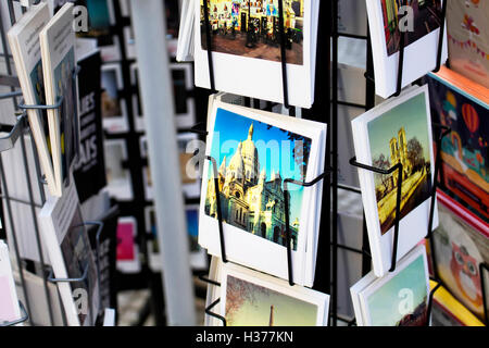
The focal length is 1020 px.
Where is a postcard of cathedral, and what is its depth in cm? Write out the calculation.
Location: (417, 172)
Edges: (383, 274), (404, 91)
Size in pixels = sqrt((404 - 383)**2 + (274 - 91)**2) = 184 px
True size ~ 13.5 cm
Distance = focal length * true size / size in pixels = 1020 * 13.5 / 184 = 74.8 cm
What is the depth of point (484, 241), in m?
0.85
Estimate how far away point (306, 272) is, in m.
0.73
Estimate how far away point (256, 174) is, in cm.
74.1
